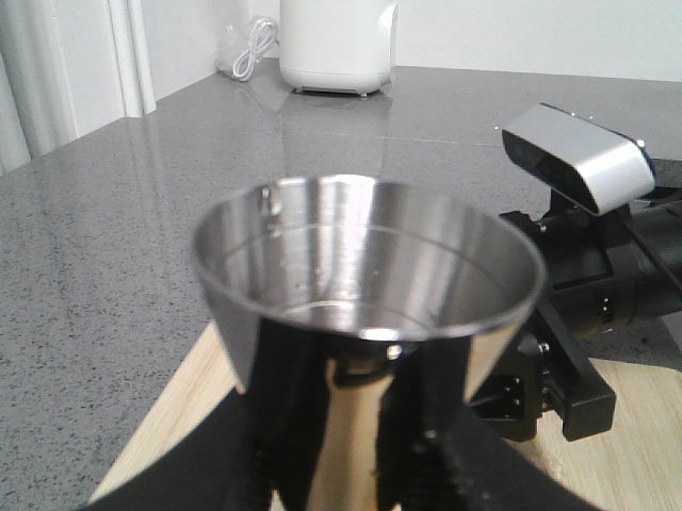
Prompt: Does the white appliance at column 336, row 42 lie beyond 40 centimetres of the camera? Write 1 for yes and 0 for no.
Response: 1

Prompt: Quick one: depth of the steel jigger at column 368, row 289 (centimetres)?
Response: 10.1 centimetres.

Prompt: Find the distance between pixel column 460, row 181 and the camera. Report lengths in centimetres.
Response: 59.6 centimetres.

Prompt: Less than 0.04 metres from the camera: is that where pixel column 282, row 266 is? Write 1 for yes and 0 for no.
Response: 0

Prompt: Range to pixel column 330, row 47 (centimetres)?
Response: 89.4 centimetres.

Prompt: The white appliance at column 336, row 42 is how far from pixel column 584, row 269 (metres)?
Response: 0.738 metres.

